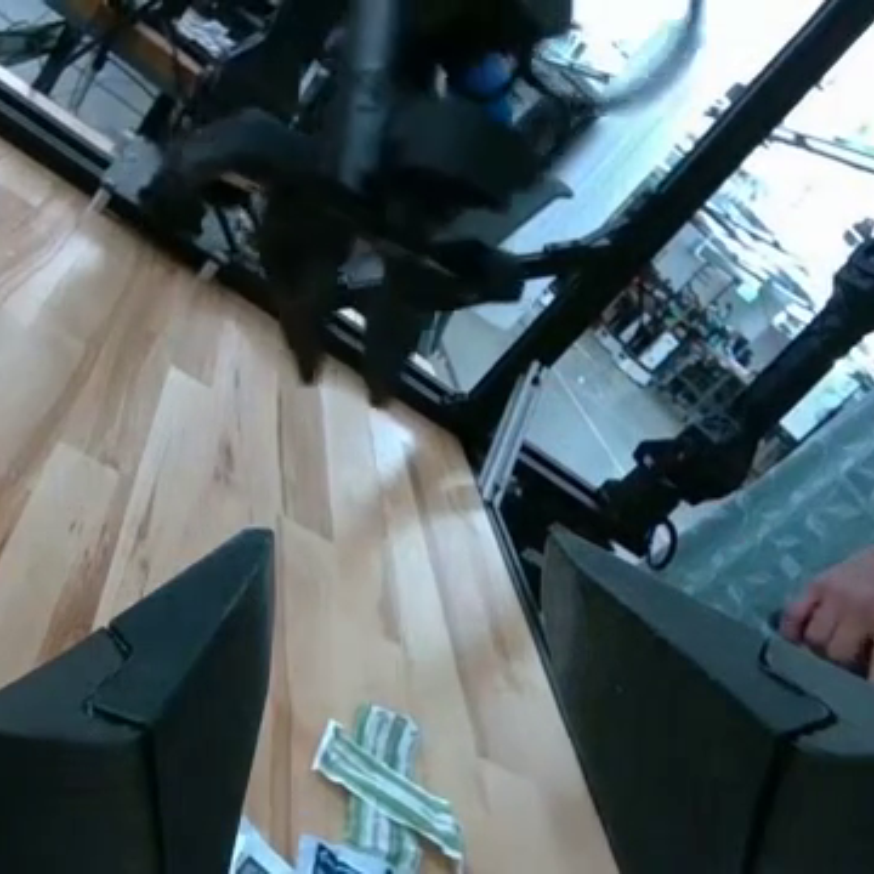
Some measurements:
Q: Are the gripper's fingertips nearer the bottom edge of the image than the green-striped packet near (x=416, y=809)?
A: No.
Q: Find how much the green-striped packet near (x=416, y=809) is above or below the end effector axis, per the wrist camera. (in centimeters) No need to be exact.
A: 22 cm down.
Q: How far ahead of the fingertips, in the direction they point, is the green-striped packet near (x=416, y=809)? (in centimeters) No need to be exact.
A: ~18 cm.
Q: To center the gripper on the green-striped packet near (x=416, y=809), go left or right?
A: Right.
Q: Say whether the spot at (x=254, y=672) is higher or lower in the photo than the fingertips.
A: Lower.
